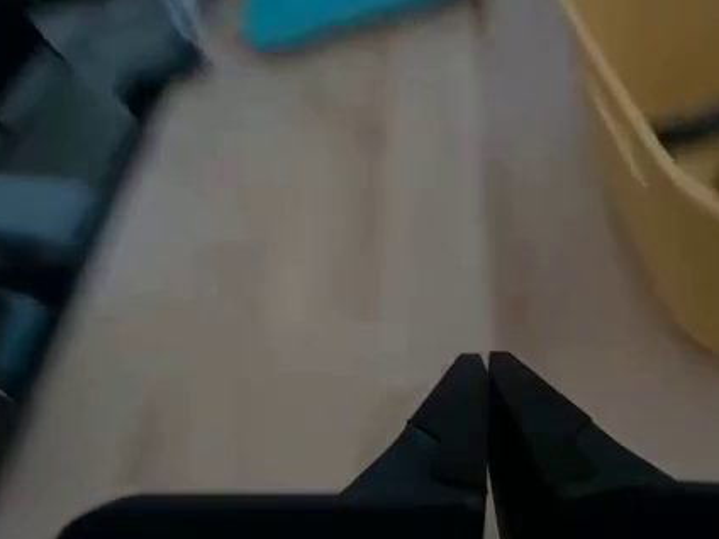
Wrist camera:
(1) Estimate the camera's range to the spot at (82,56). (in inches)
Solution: The spot at (82,56) sits about 17.8in away.
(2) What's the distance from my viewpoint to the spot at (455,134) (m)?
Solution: Roughly 0.256m from the viewpoint.
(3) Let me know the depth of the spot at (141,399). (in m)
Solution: Its depth is about 0.226m.
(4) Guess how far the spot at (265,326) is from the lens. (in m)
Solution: That's 0.226m.
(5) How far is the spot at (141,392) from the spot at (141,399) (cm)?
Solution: Around 0.3cm.
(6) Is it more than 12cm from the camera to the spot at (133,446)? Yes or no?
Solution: Yes
